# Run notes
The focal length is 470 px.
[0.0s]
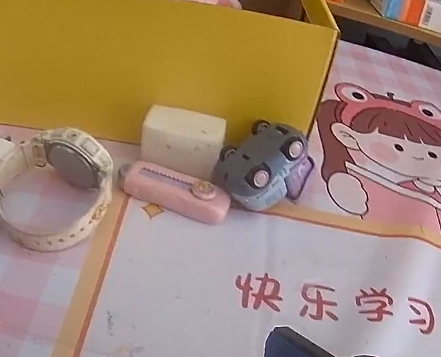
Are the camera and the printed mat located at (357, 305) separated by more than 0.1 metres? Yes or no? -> yes
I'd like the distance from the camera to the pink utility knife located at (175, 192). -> The distance from the camera to the pink utility knife located at (175, 192) is 0.30 metres.
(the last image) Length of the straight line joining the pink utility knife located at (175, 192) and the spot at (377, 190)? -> The 3D distance between the pink utility knife located at (175, 192) and the spot at (377, 190) comes to 0.17 metres.
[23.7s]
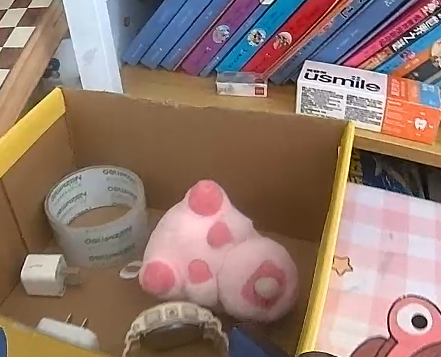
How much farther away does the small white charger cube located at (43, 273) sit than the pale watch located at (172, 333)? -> The depth gap between the pale watch located at (172, 333) and the farther small white charger cube located at (43, 273) is 0.04 metres.
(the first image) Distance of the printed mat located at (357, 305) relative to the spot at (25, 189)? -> Measured in 3D, the distance from the spot at (25, 189) to the printed mat located at (357, 305) is 0.23 metres.
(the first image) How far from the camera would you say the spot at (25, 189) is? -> Looking through the camera, the spot at (25, 189) is about 0.30 metres away.
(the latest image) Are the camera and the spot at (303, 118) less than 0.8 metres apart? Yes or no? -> yes
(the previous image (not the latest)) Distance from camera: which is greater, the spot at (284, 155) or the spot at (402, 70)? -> Depth comparison of the spot at (284, 155) and the spot at (402, 70): the farther is the spot at (402, 70).
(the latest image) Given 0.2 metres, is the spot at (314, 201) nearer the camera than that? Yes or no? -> no
